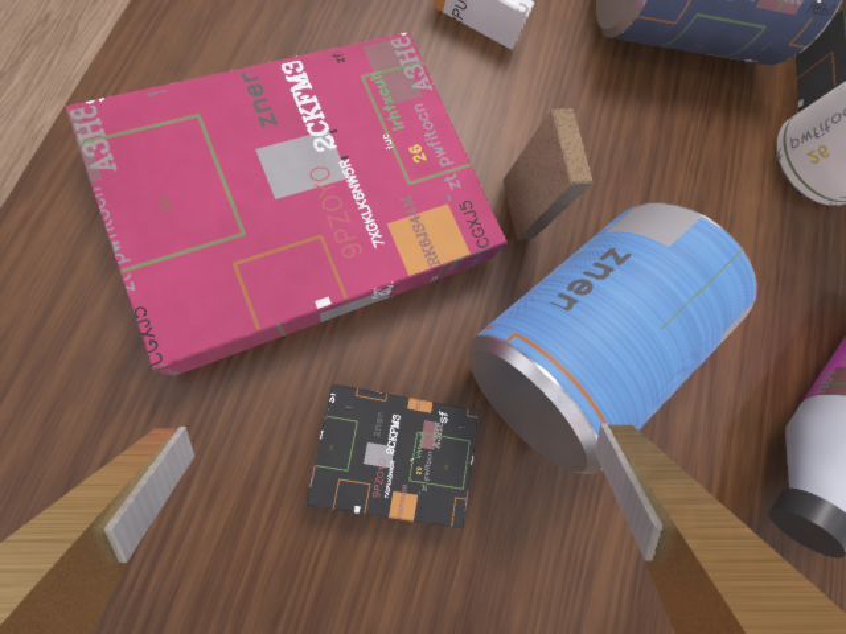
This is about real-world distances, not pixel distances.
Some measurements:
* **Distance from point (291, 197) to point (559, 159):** 12.1 cm
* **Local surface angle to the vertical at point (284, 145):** 90 degrees
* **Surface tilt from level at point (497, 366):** 90 degrees
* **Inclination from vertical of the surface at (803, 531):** 0 degrees
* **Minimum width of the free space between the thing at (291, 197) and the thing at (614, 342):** 2.5 cm
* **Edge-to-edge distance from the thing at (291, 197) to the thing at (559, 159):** 1.9 cm
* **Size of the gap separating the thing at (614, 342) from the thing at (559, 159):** 1.9 cm
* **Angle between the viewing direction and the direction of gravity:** 16 degrees
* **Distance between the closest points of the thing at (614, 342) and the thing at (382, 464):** 0.9 cm
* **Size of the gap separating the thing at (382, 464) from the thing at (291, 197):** 3.1 cm
